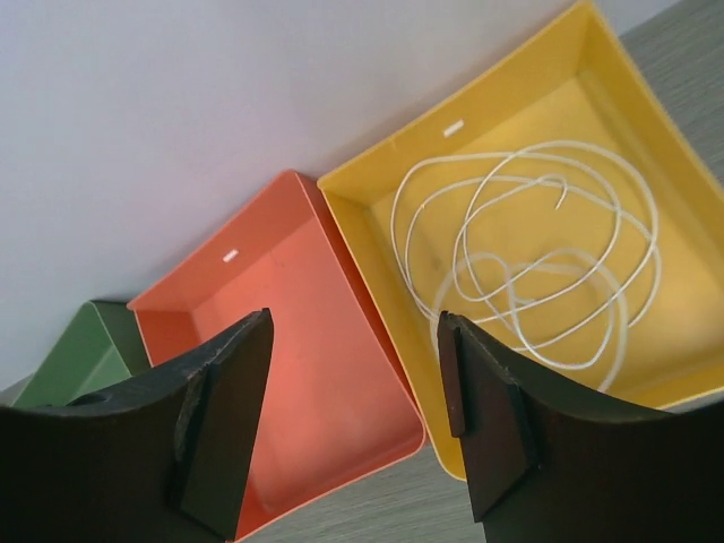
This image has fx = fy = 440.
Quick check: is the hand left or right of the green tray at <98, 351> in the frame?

Right

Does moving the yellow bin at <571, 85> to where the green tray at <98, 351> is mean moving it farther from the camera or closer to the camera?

Farther

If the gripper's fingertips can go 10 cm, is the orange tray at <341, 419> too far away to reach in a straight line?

Yes

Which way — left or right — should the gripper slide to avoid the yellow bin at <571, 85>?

Left

